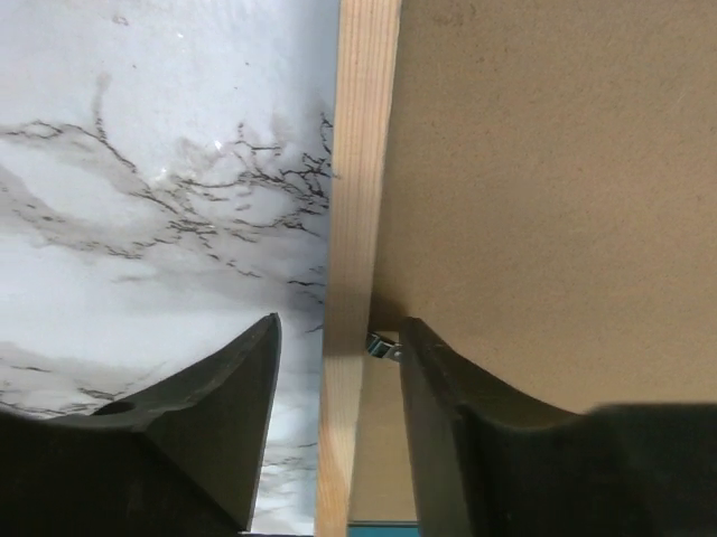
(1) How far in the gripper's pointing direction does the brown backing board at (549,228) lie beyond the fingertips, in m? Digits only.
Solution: 0.025
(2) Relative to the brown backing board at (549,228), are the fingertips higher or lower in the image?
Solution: lower
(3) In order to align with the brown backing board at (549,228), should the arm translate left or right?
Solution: right
